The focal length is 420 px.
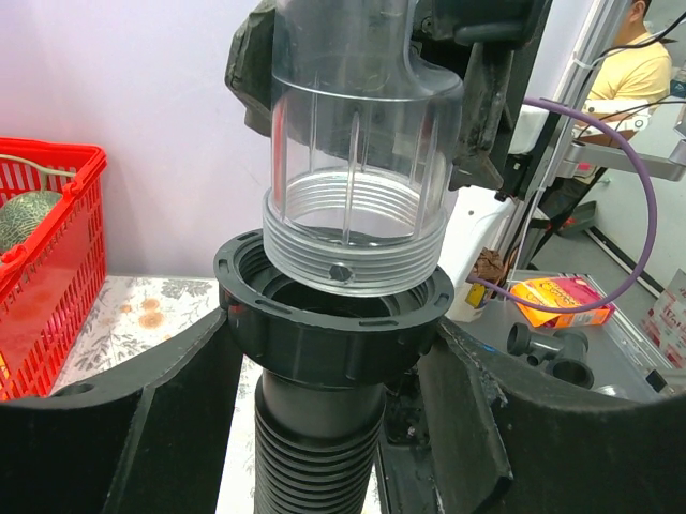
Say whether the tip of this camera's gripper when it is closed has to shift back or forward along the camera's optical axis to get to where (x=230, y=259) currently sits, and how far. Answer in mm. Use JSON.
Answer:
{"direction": "back", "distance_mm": 35}

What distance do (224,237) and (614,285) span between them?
2.304 metres

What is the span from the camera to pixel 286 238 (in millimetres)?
103

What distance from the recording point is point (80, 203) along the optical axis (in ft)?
1.937

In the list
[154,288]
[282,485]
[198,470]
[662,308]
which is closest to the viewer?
[198,470]

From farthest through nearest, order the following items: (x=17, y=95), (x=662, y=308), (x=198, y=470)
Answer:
(x=662, y=308) → (x=17, y=95) → (x=198, y=470)

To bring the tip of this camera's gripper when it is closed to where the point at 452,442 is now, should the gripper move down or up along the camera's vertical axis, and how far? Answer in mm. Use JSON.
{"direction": "down", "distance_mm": 27}

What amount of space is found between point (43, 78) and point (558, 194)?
5.649ft

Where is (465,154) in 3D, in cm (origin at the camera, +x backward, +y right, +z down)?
(-11.2, 3.5, -2.8)

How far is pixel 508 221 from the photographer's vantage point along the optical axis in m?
0.802

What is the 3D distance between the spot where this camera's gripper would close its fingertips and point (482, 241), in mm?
414

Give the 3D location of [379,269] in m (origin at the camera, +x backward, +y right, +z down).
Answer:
(-0.105, 0.011, 0.002)

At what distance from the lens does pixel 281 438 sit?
121 millimetres

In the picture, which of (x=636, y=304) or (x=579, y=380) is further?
(x=636, y=304)

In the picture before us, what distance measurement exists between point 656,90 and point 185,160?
143.5 centimetres

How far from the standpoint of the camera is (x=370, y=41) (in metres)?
0.087

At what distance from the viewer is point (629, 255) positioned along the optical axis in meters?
2.456

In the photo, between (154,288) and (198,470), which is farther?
(154,288)

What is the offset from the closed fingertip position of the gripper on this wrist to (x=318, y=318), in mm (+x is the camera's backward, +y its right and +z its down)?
(53, -2, -5)

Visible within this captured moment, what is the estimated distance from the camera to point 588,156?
2.362 ft

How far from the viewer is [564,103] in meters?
0.672

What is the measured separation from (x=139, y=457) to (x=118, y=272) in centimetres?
84.6

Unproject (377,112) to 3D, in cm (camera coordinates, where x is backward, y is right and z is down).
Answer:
(-9.0, 0.9, -3.2)

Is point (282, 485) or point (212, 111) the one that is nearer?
point (282, 485)

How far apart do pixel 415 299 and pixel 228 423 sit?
0.068 m

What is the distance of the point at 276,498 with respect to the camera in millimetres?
133
